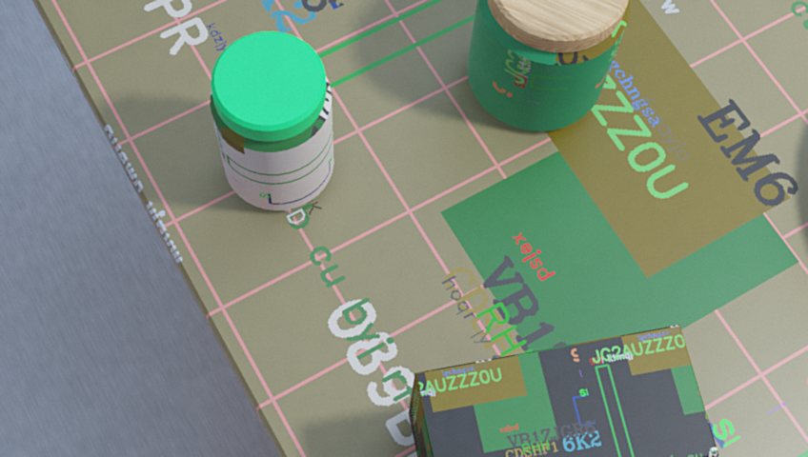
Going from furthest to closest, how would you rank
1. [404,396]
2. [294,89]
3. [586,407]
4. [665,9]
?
[665,9] → [404,396] → [294,89] → [586,407]

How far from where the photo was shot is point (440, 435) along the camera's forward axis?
0.541 metres

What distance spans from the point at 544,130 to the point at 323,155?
13.4cm

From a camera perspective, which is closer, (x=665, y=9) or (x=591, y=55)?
(x=591, y=55)

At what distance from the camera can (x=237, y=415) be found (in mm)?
1272

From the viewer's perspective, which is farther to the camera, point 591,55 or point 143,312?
point 143,312

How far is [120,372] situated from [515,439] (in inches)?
32.51

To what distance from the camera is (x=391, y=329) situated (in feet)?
2.097

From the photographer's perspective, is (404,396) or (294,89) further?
(404,396)

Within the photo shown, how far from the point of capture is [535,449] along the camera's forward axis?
0.540m

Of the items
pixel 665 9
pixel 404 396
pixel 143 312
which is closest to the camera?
pixel 404 396

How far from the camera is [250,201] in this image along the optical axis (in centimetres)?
65.5

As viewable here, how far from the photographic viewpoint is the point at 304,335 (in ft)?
2.087

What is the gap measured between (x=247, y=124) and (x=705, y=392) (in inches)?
10.86

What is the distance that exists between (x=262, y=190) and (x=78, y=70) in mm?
146

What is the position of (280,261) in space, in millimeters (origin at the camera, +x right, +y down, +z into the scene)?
(-67, 18, 652)

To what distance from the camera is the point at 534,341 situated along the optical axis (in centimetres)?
64.0

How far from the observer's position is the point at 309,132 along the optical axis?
1.955ft

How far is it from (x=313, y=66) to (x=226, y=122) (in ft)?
0.167

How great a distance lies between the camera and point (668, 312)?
0.649 metres

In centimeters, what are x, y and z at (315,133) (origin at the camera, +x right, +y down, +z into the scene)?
(-4.4, -4.7, 59.8)

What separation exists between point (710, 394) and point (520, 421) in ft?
0.453

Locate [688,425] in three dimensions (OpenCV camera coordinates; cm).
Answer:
(12.9, 8.9, 54.7)
